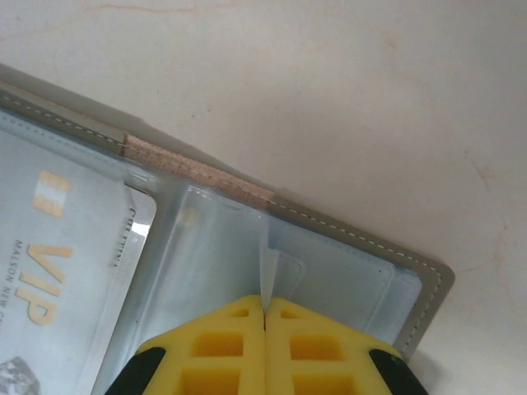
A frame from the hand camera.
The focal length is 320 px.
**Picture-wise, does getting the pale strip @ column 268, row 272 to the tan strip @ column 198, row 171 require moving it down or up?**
up

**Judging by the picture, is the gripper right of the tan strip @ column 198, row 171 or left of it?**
right

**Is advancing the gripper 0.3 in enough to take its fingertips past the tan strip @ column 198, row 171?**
No.

